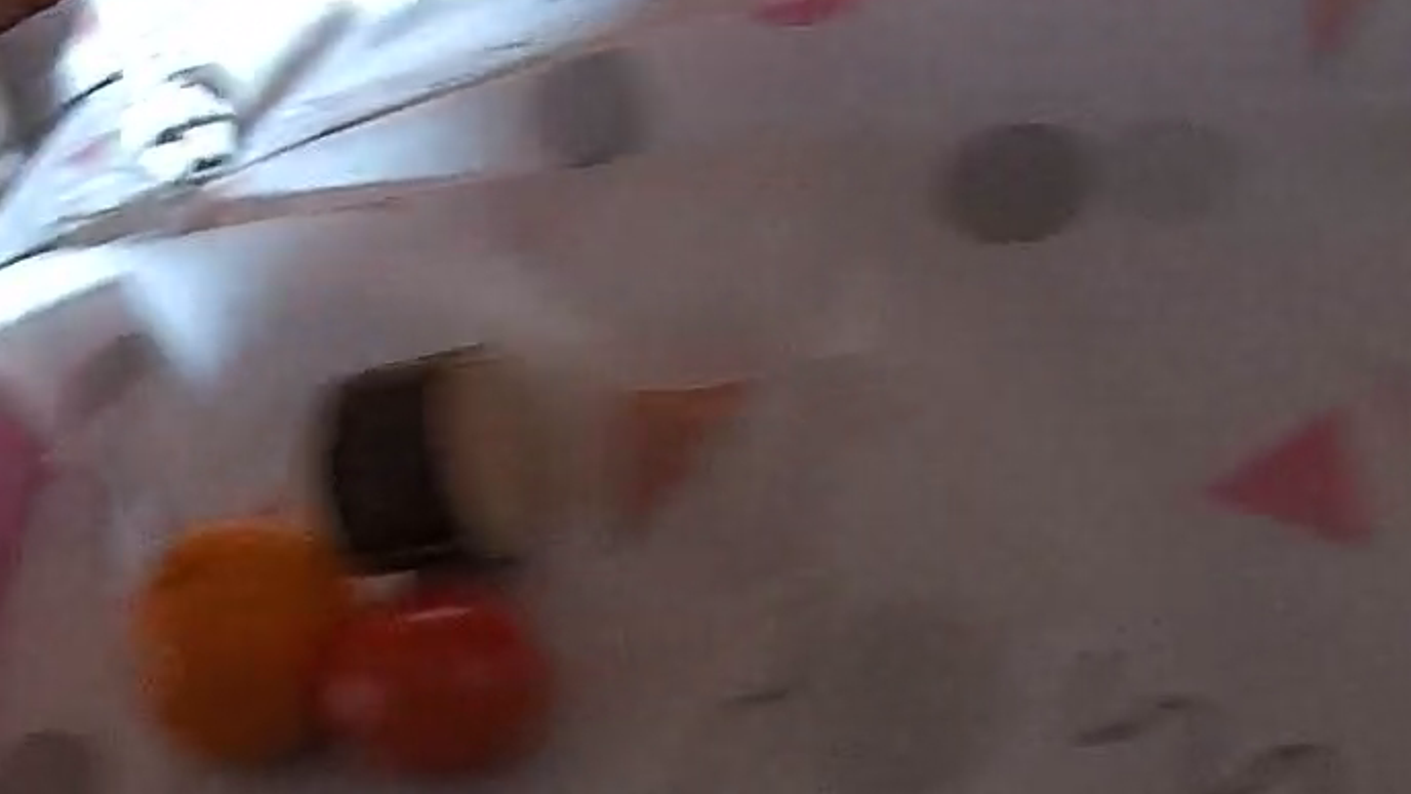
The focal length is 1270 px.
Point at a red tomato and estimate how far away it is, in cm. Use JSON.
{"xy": [439, 678], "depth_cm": 16.8}
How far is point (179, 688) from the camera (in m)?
0.169
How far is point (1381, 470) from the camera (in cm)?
17.2
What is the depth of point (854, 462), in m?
0.199
